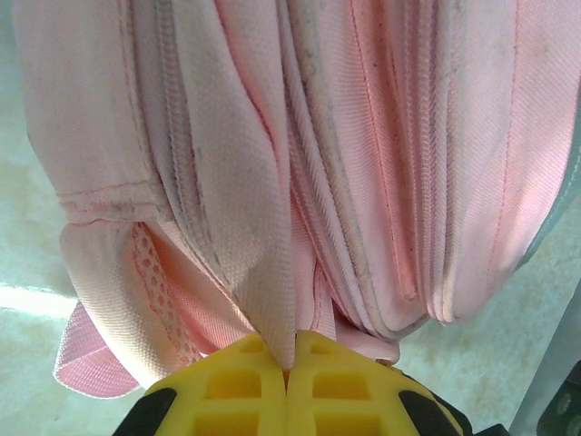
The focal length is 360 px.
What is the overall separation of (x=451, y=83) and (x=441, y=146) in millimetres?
18

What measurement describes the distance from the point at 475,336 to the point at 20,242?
479 millimetres

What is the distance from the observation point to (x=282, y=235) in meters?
0.077

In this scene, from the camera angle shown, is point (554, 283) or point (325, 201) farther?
point (554, 283)

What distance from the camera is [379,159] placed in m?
0.114

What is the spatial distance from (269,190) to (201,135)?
0.061 ft

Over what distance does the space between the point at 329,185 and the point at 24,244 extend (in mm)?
159

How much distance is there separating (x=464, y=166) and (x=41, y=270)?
19.9 cm

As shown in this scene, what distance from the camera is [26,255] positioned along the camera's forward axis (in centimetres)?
17.6

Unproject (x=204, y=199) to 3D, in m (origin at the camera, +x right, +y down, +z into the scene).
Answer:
(-0.018, -0.005, 0.079)

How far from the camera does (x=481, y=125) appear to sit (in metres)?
0.107

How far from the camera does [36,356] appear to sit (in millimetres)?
191

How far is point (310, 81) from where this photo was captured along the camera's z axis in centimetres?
9.0

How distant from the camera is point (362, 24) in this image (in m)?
0.096

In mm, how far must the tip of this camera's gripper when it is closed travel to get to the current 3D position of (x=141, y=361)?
50

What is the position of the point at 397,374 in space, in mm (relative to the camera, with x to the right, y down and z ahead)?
(22, 30, 69)

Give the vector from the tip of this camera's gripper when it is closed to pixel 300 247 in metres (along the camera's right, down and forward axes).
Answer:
(0.004, -0.026, 0.021)

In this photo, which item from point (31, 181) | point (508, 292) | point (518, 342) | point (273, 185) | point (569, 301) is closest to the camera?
point (273, 185)

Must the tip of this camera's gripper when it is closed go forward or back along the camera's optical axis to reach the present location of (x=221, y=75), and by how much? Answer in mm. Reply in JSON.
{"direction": "back", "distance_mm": 22}

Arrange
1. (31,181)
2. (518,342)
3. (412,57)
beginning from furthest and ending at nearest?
(518,342)
(31,181)
(412,57)

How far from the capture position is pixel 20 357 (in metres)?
0.187

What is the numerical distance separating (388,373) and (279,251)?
33 millimetres

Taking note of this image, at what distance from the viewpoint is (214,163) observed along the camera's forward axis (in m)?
0.077

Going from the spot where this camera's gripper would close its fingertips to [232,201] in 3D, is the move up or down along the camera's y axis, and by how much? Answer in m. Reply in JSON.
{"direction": "up", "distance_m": 0.039}

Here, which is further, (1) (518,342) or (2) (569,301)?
(2) (569,301)

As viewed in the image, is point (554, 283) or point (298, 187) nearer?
point (298, 187)

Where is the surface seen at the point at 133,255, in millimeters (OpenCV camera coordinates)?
(-44, 10, 104)
